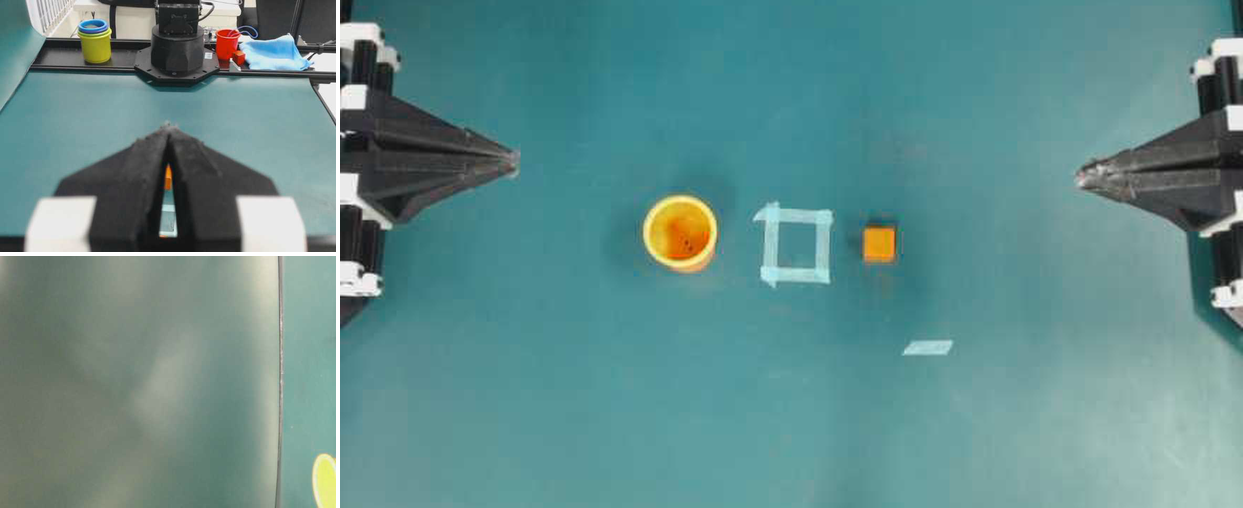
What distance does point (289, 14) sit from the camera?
1.52 m

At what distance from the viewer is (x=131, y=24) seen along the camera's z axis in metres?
1.69

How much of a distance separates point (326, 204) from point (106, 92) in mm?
681

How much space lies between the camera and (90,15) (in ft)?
5.28

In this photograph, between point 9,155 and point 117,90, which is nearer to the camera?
point 9,155

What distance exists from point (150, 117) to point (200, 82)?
19.2 cm

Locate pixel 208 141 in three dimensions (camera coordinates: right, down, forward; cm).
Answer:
(8.1, 3.2, 58.3)

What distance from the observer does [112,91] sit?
0.74 meters

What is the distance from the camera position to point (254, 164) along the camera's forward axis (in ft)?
0.38

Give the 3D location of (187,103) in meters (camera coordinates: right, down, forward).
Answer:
(0.053, -0.043, 0.700)

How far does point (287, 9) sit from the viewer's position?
152.5 cm

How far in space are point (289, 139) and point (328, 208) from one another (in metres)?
0.54

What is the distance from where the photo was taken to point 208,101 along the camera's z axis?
710mm

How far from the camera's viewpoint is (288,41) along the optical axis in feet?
2.94

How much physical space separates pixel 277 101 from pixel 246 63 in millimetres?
205

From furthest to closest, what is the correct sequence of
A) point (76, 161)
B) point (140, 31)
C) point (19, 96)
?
point (140, 31) > point (19, 96) > point (76, 161)

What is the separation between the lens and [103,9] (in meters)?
1.62

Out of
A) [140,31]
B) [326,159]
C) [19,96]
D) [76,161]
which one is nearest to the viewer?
[76,161]

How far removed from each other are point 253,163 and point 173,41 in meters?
0.66

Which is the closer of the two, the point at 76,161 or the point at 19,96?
the point at 76,161

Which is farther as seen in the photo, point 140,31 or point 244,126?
point 140,31

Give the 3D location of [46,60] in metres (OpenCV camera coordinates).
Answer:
(-0.310, -0.170, 0.893)

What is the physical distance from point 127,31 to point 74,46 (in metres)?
0.77
